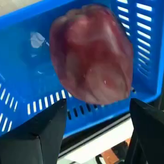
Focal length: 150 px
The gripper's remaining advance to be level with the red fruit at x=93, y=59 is 8 millimeters.
